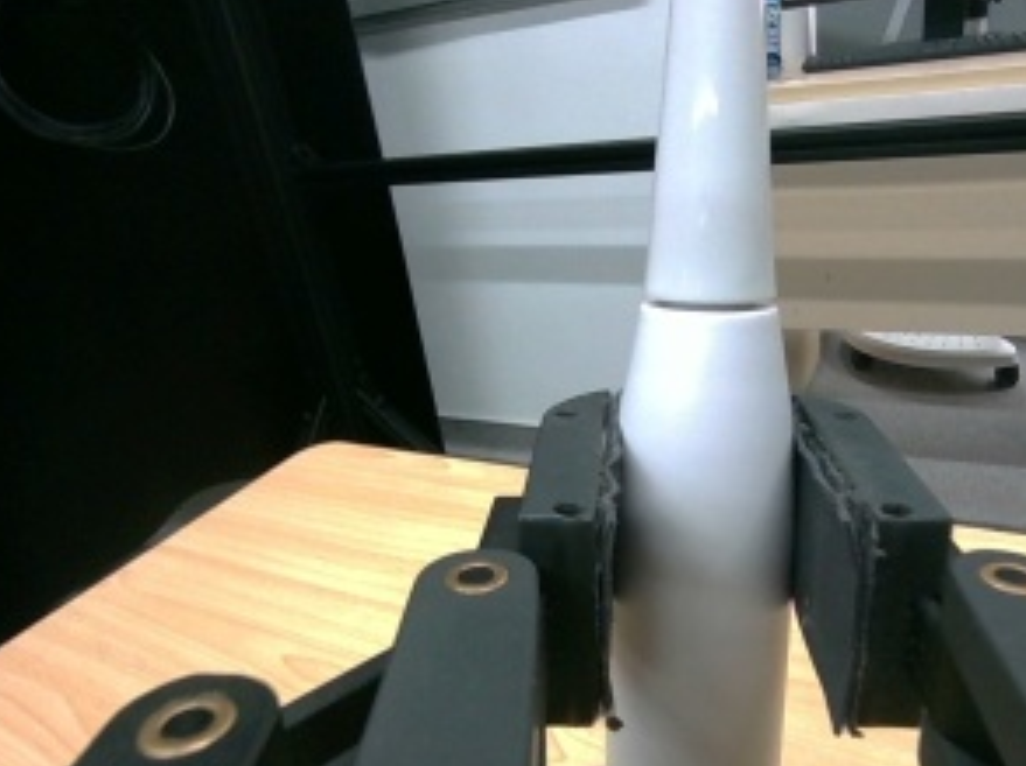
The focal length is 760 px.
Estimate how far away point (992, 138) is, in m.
0.87
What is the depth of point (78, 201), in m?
1.12
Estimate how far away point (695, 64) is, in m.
0.09
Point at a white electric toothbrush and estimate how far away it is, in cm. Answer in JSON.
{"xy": [702, 407], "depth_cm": 9.1}
